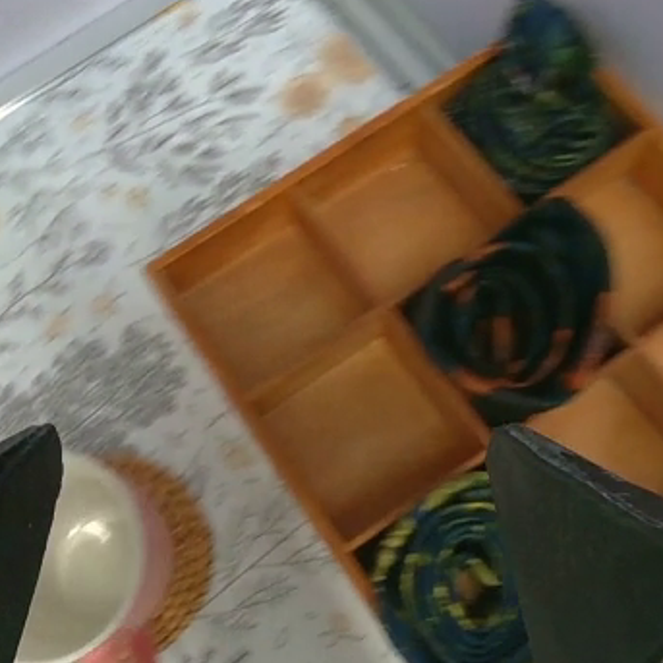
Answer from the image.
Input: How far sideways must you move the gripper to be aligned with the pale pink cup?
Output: Close to 0.063 m left.
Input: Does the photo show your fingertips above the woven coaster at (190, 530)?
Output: Yes.
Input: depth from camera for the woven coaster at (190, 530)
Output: Depth: 0.388 m.
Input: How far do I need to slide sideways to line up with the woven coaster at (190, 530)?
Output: 0.044 m left.
